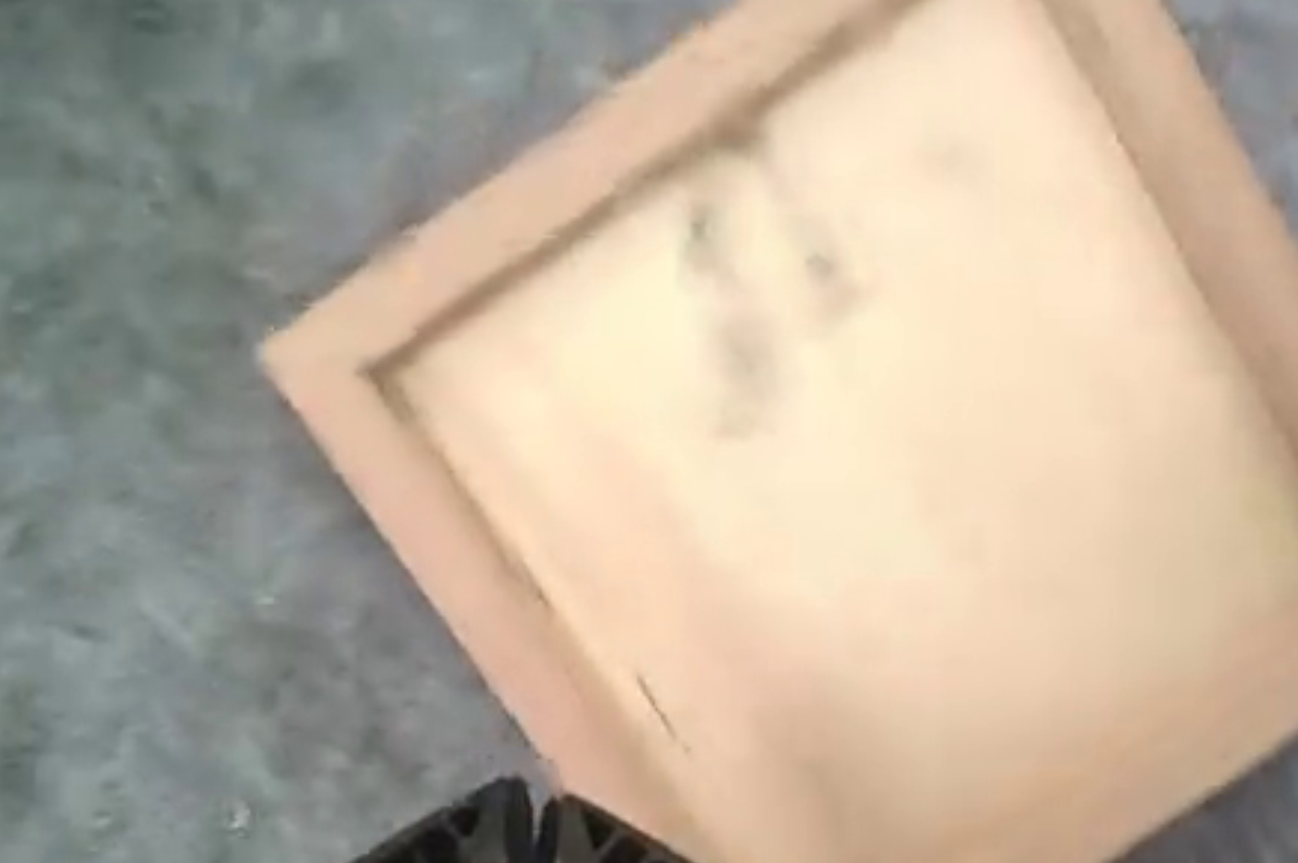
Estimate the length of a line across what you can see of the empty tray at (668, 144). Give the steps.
Actual size ≈ 12.9 cm
Edges: (640, 70), (1170, 818)
Apparent size = √((1170 - 640)² + (818 - 70)²) = 917 px
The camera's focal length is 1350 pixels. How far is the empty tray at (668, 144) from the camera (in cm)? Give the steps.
Distance from the camera = focal length · actual size / apparent size = 1350 · 12.9 / 917 = 19.0 cm
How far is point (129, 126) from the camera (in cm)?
18.0
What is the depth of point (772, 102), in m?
0.186
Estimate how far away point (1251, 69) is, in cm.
19.3
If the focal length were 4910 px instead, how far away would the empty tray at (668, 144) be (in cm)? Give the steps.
Distance from the camera = focal length · actual size / apparent size = 4910 · 12.9 / 917 = 69.1 cm
